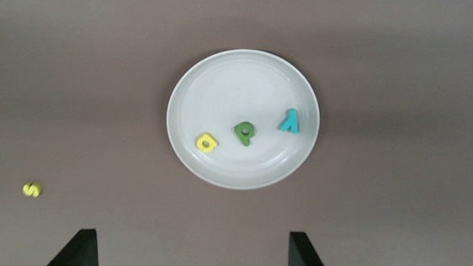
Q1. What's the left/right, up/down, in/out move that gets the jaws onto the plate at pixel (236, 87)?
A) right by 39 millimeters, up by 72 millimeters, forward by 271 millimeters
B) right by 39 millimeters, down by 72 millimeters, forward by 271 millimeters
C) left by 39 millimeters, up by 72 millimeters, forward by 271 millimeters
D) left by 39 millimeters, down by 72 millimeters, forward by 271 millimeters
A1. A

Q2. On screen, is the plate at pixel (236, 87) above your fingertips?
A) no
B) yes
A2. B

